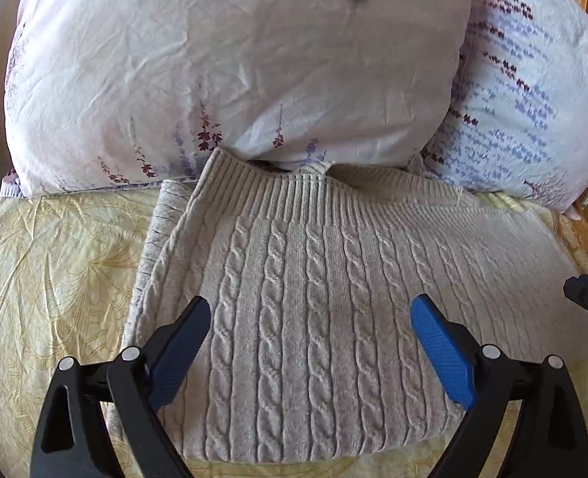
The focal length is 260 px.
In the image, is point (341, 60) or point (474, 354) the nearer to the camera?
point (474, 354)

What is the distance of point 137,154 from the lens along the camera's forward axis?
181 mm

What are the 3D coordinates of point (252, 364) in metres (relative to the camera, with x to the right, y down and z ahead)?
(-0.023, 0.067, 0.128)

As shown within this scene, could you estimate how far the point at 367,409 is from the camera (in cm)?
11.2

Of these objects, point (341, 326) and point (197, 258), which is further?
point (197, 258)

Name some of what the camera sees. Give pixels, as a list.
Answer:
- yellow patterned bedsheet [47, 274]
- beige cable-knit sweater [312, 291]

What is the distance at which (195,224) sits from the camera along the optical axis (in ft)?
0.576

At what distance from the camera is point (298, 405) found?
0.372 ft

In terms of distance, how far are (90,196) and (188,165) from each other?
13.5 cm

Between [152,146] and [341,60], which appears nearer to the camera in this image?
[341,60]

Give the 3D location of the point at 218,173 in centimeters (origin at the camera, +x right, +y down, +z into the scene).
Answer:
(-6.1, -5.2, 19.8)

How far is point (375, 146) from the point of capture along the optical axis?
218mm

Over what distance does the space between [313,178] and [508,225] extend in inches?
9.99

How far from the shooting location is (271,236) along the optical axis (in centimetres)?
18.1

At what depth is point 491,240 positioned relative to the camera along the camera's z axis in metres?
0.209

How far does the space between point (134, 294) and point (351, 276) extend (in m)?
0.144

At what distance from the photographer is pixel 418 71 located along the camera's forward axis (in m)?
0.170

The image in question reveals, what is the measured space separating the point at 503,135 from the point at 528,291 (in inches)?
7.43
